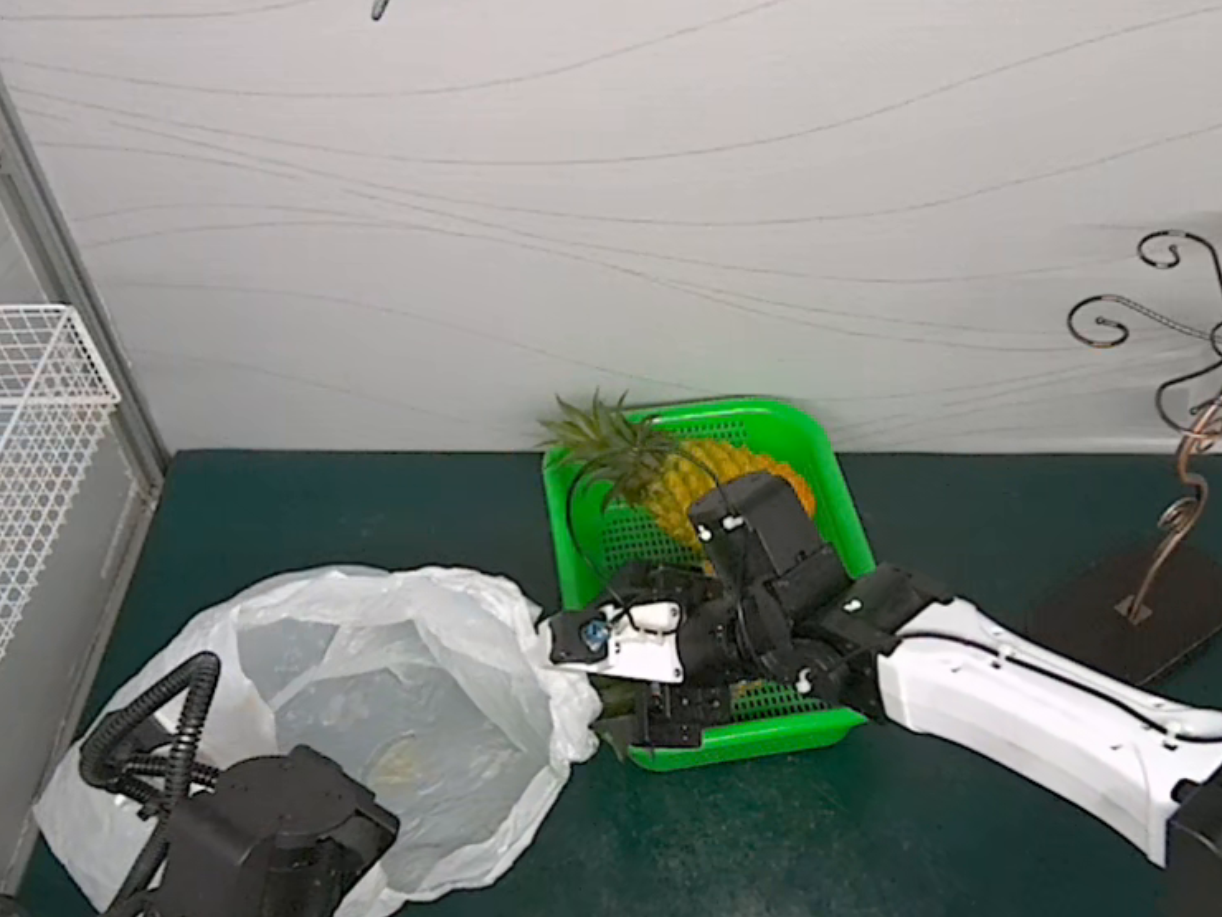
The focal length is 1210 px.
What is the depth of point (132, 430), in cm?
119.3
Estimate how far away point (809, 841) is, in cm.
96.7
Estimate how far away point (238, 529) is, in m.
1.186
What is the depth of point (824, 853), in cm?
96.5
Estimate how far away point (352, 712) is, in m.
1.046
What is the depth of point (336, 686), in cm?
104.4
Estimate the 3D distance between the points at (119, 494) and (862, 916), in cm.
84.3
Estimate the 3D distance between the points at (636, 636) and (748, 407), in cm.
46.7
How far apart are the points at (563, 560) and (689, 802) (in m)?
0.229
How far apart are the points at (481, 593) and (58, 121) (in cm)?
54.6
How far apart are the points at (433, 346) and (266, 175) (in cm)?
21.2
